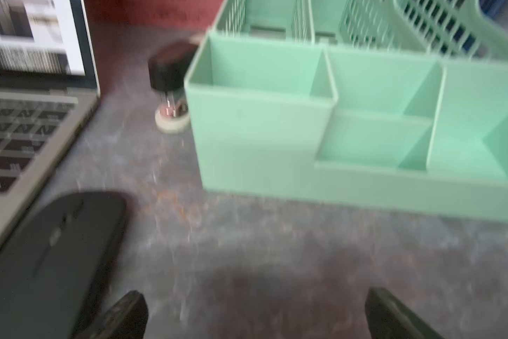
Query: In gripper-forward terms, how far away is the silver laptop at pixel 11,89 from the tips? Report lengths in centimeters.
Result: 18.6
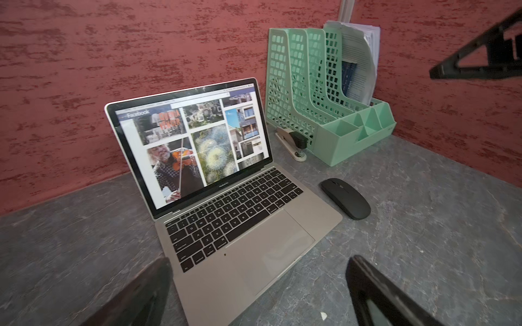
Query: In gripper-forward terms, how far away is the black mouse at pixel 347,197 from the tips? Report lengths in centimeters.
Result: 25.7
